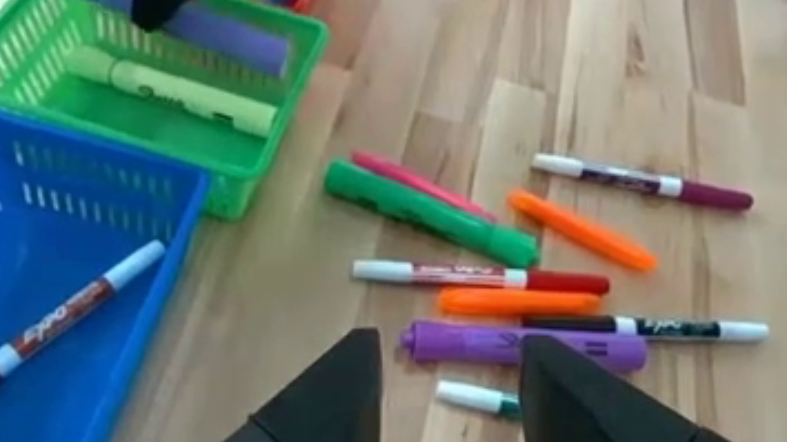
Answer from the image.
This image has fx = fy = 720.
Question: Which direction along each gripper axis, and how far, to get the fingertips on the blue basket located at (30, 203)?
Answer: In the end effector's own frame, reaching the blue basket located at (30, 203) takes a move of 19.1 centimeters left, 4.5 centimeters down and 24.0 centimeters forward.

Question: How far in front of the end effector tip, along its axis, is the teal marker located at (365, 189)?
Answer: Along the tool axis, the teal marker located at (365, 189) sits beyond the tool tip by 27.9 centimeters.

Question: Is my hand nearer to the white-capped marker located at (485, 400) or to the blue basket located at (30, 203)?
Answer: In the comparison of the white-capped marker located at (485, 400) and the blue basket located at (30, 203), the gripper's nearest is the white-capped marker.

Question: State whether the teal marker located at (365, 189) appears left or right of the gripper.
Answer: Measured against the claw, the teal marker located at (365, 189) lies left.

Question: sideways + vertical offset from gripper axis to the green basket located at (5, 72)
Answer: In the wrist camera view, aligning the jaws with the green basket located at (5, 72) takes a move of 20.7 centimeters left and 1.5 centimeters up.

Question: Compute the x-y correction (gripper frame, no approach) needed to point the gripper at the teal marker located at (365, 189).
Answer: The in-plane displacement from the gripper axis to the teal marker located at (365, 189) amounts to 2.9 centimeters left and 4.9 centimeters down.

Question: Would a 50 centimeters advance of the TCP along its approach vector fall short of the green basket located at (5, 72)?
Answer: No.

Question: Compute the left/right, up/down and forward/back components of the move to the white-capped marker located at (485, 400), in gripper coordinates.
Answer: The fingertips will meet the white-capped marker located at (485, 400) after a gripper-frame move of 3.0 centimeters right, 12.9 centimeters down and 19.7 centimeters forward.

